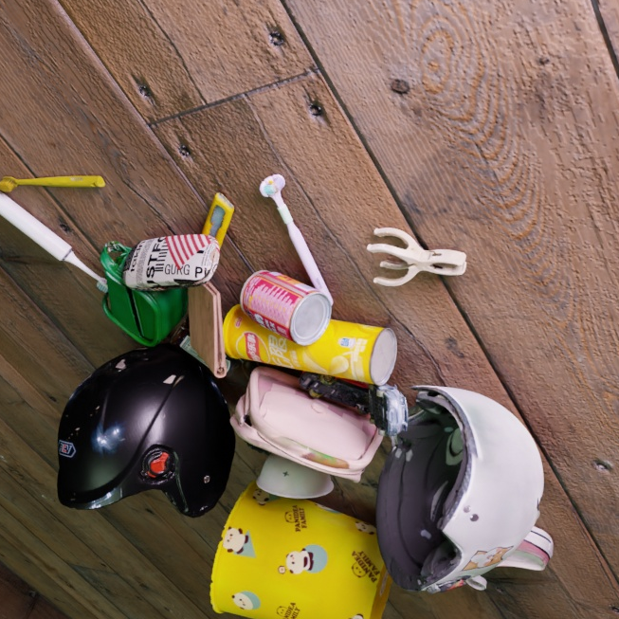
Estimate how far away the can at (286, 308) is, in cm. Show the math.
Opposite edges: (243, 285), (327, 327)
Actual span ≈ 11.0 cm
Span in the image = √((327 − 243)² + (327 − 285)²) = 94 px
Focal length ≈ 870 px
Depth = focal length × actual span ÷ span in the image = 870 × 11.0 ÷ 94 = 101.8 cm
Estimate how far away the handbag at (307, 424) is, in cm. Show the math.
Opposite edges: (241, 396), (374, 456)
Actual span ≈ 18.1 cm
Span in the image = √((374 − 241)² + (456 − 396)²) = 146 px
Depth = focal length × actual span ÷ span in the image = 870 × 18.1 ÷ 146 = 107.9 cm
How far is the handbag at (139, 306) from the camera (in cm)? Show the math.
Opposite edges: (100, 252), (184, 317)
Actual span ≈ 14.3 cm
Span in the image = √((184 − 100)² + (317 − 252)²) = 106 px
Depth = focal length × actual span ÷ span in the image = 870 × 14.3 ÷ 106 = 117.4 cm
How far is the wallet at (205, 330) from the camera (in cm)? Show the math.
Opposite edges: (209, 281), (218, 378)
Actual span ≈ 12.4 cm
Span in the image = √((218 − 209)² + (378 − 281)²) = 97 px
Depth = focal length × actual span ÷ span in the image = 870 × 12.4 ÷ 97 = 111.2 cm
